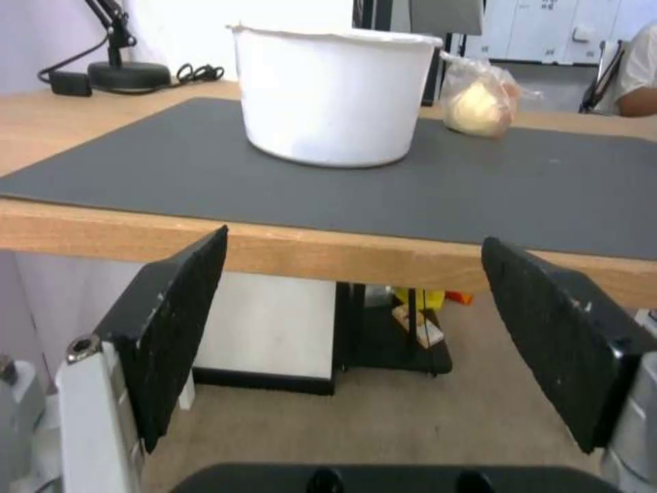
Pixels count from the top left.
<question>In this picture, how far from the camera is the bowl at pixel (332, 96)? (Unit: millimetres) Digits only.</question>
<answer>293</answer>
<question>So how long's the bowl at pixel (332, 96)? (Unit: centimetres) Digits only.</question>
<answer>18.3</answer>
